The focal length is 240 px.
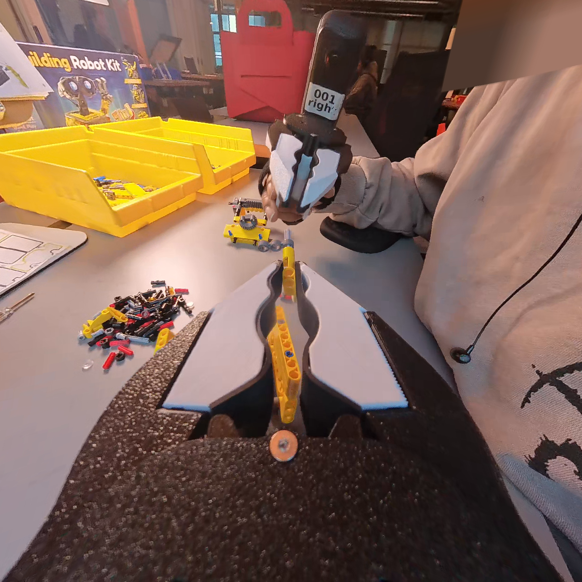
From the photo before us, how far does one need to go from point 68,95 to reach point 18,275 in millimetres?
436

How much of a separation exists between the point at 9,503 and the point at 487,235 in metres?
0.403

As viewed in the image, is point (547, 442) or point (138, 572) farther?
point (547, 442)

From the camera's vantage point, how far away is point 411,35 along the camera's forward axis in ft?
14.821

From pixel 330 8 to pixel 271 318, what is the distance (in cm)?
650.8

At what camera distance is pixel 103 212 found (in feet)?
1.155

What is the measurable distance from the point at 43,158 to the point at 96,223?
0.246 metres

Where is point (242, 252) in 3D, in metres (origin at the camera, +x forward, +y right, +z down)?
(0.380, -0.075, -0.061)

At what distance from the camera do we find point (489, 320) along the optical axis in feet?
0.673

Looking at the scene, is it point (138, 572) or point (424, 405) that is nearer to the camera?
point (138, 572)

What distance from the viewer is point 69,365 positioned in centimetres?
22.0

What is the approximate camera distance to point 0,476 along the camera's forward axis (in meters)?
0.159

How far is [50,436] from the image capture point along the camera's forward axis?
0.178m

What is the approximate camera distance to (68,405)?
0.194m

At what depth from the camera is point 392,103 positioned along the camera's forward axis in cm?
112.2

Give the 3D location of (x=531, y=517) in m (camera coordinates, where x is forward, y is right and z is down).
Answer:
(0.160, 0.158, 0.148)

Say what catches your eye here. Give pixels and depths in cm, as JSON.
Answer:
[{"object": "yellow beam", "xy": [288, 279], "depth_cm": 13.9}, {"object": "table", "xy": [189, 258], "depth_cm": 35.8}]

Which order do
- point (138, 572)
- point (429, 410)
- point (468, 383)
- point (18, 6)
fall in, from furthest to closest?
point (18, 6) > point (468, 383) > point (429, 410) > point (138, 572)
